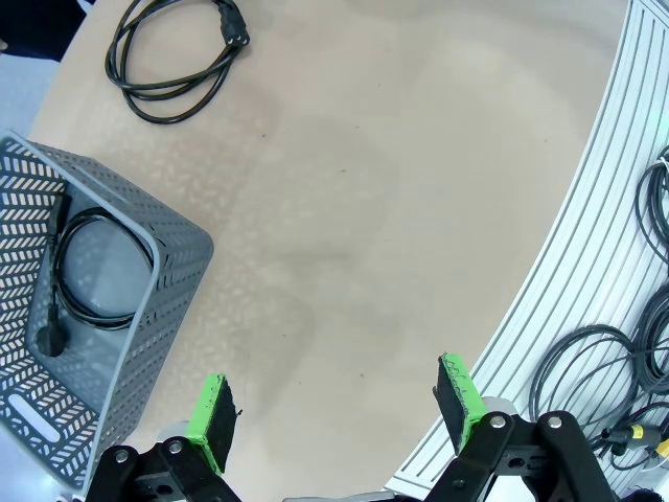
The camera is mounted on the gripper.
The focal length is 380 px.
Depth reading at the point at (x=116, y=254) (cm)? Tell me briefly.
That's 36 centimeters.
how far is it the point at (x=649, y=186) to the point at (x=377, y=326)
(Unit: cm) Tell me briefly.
The distance is about 51 centimeters.
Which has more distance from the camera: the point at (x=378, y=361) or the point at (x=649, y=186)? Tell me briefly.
The point at (x=649, y=186), it's more distant.
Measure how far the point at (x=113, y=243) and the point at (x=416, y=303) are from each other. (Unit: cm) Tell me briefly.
Around 32 centimeters.
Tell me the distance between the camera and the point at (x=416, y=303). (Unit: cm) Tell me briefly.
35 centimeters, roughly.
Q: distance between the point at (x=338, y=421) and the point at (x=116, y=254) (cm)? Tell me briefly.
Somewhere around 29 centimeters.
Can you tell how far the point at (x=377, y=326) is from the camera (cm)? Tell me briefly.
It's about 35 centimeters away.
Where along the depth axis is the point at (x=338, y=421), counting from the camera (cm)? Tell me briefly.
Depth: 37 centimeters.
